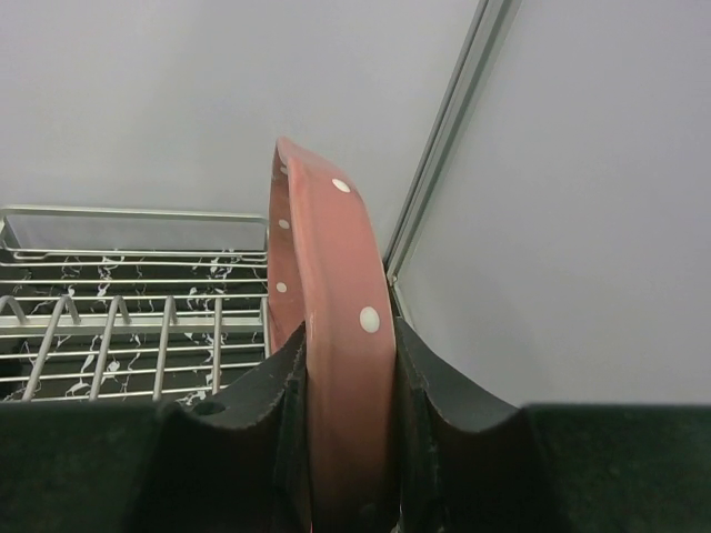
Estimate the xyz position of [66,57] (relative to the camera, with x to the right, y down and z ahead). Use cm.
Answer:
(-27.5, -20.0, 40.2)

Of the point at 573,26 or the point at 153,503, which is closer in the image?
the point at 153,503

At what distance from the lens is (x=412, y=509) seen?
0.274 ft

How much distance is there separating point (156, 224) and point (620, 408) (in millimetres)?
610

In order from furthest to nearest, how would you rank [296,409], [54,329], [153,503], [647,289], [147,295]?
[147,295] → [54,329] → [647,289] → [296,409] → [153,503]

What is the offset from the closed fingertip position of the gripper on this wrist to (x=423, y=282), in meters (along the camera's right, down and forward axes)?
(0.092, -0.003, 0.469)

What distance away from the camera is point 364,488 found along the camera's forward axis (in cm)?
10.2

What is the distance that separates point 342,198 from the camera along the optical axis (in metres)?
0.130

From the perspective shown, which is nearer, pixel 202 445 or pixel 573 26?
pixel 202 445

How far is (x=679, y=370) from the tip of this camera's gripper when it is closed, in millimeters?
248

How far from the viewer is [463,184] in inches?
20.49

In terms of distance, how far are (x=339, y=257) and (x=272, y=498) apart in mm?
64

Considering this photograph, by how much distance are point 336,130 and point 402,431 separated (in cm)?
46.9

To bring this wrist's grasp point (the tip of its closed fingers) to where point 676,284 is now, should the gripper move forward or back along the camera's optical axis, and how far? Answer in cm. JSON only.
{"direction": "forward", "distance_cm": 13.0}

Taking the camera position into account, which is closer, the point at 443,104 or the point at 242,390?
the point at 242,390

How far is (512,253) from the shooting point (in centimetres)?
43.6

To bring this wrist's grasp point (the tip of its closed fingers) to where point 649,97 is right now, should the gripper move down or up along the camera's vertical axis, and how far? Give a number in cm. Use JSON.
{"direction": "up", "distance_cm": 13.9}

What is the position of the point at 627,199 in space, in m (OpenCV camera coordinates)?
(0.194, -0.052, 0.313)

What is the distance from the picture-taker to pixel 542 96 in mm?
392

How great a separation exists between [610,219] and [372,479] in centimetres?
30.5

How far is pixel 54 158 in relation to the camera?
471 mm

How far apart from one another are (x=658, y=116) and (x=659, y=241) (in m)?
0.085

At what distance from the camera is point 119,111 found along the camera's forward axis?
1.472 ft

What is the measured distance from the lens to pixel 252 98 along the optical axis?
469 mm

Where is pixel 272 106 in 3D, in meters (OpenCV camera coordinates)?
(-0.097, -0.183, 0.480)

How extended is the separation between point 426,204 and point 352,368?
1.711 ft

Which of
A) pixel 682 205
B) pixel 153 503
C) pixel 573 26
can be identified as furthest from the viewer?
pixel 573 26
